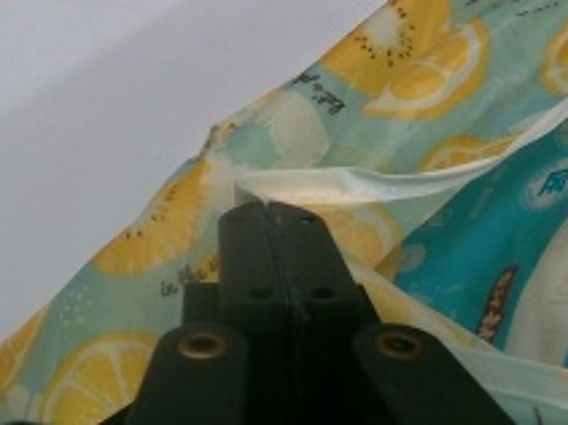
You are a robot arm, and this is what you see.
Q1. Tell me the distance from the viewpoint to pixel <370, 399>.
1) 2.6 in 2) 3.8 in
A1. 1) 2.6 in

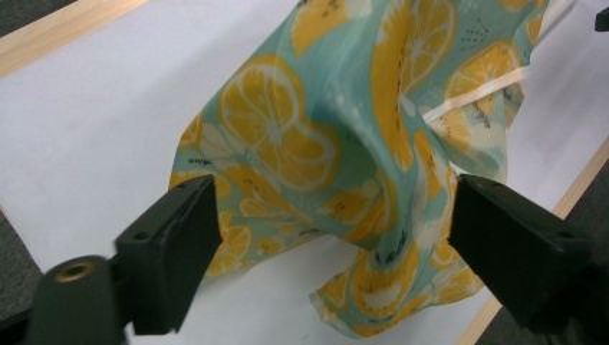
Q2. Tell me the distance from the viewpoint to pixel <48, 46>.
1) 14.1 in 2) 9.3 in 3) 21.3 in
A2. 1) 14.1 in

